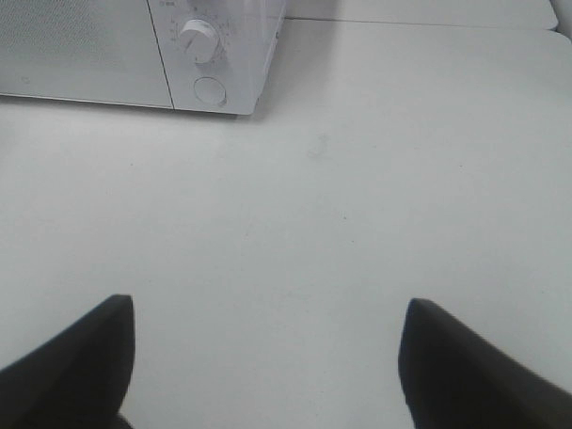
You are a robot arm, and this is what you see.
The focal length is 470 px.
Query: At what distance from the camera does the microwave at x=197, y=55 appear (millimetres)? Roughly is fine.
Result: 454
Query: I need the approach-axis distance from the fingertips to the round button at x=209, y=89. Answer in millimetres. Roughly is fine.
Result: 413
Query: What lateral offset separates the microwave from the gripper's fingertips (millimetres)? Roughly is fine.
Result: left by 63
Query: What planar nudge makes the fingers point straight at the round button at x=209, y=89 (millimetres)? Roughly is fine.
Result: left by 57 / up by 12
